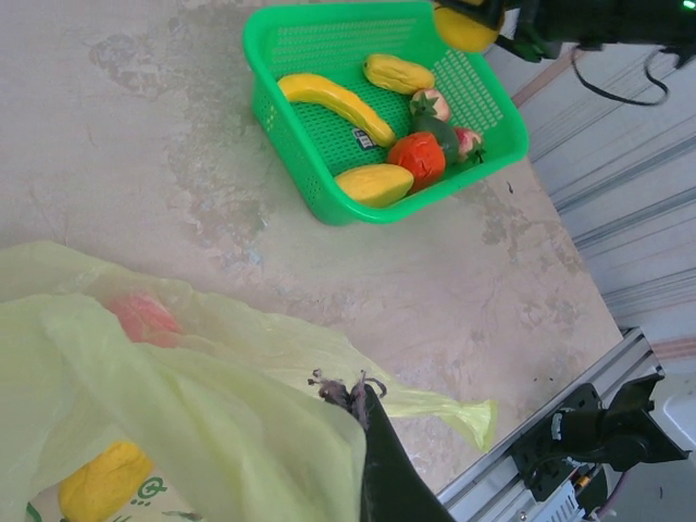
**I'd like the distance from the camera to the spot at pixel (158, 250). In cm, please. Round it.**
about 40 cm

**From this vantage point, how far off is the banana at pixel (336, 103) (cm)? Round it.**
about 54 cm

**Depth to the red fruit at pixel (419, 156), please. In cm, please. Round it.**
about 52 cm

**Checking: how far is the spot at pixel (444, 60) from my camera right now (cm)? Round it.**
about 64 cm

**Where along the depth axis is the spot at pixel (343, 296), counting from the camera (cm)? Round it.**
about 48 cm

**Give me the depth of the spot at pixel (470, 467). In cm, please. Round it.**
about 48 cm

**What is the distance between the camera and the spot at pixel (433, 449) (cm)? Round it.**
about 46 cm

**Is the separation between the spot at pixel (538, 460) and the camera under 29 cm? Reply YES or NO.**
NO

